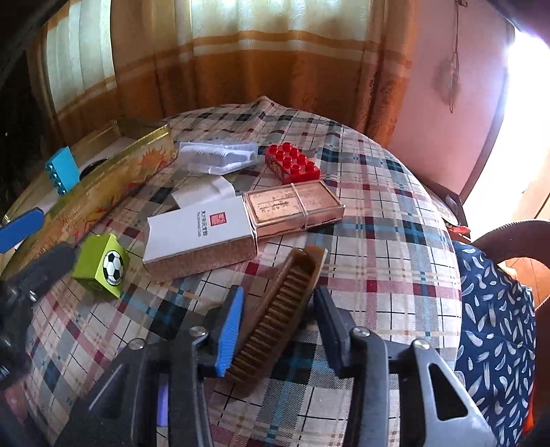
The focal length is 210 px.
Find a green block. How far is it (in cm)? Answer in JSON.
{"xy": [101, 265], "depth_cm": 10.6}
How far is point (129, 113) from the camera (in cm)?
51.5
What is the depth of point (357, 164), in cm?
21.7
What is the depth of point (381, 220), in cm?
16.3
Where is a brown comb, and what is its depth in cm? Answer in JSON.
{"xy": [278, 309], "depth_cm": 11.2}
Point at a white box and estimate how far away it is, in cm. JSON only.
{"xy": [199, 234], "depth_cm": 12.9}
